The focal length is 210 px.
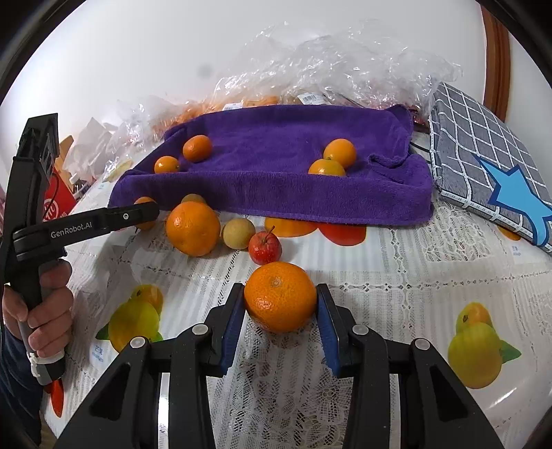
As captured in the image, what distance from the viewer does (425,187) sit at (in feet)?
0.425

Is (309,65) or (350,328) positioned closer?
(350,328)

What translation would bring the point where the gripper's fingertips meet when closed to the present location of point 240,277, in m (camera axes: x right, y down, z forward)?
(-0.029, -0.007, 0.016)

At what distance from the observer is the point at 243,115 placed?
31.6 cm

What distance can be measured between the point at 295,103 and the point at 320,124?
7.9 cm

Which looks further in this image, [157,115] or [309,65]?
[157,115]

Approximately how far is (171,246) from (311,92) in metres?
0.341

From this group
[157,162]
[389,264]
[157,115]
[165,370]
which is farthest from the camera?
[157,115]

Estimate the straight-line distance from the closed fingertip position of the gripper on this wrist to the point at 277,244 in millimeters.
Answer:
34

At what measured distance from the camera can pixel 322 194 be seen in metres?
0.153

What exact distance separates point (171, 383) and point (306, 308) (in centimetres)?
7.1

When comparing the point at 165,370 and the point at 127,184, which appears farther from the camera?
the point at 127,184

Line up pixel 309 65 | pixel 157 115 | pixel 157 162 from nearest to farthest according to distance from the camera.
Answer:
pixel 157 162 → pixel 309 65 → pixel 157 115

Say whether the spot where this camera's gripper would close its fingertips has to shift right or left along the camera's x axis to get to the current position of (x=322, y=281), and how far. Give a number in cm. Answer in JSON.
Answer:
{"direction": "right", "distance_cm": 2.7}

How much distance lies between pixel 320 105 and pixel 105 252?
0.354 m

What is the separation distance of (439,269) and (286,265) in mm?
116

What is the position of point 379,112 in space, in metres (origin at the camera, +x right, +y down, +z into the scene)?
(0.146, -0.180, 0.251)

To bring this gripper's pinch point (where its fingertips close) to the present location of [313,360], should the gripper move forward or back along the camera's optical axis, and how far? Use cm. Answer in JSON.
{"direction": "back", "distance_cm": 2.8}

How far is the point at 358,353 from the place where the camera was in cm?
6.7

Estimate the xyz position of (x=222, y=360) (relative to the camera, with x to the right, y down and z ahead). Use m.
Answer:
(-0.021, 0.045, 0.065)

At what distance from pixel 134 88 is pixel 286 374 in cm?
75.7

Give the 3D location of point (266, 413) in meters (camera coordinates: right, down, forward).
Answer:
(-0.007, 0.094, 0.083)

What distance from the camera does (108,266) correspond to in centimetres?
16.6

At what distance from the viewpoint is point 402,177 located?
177 millimetres

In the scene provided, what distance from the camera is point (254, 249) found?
0.461ft

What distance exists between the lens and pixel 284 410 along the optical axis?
0.083 meters

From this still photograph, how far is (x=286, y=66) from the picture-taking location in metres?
0.336
